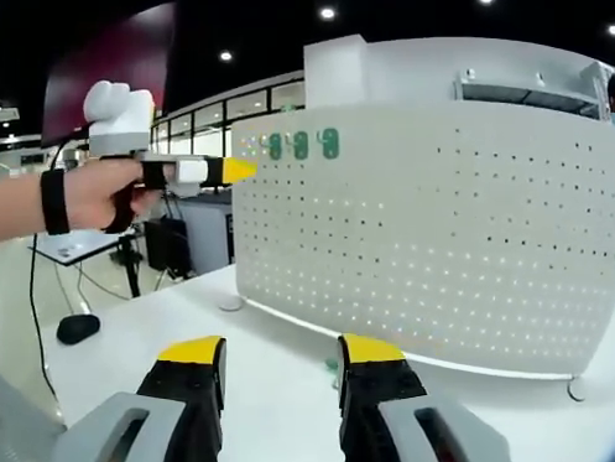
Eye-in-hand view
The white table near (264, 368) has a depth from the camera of 34.3 cm.
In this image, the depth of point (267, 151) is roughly 43.2 cm.
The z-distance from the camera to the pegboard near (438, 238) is 31.1 cm.
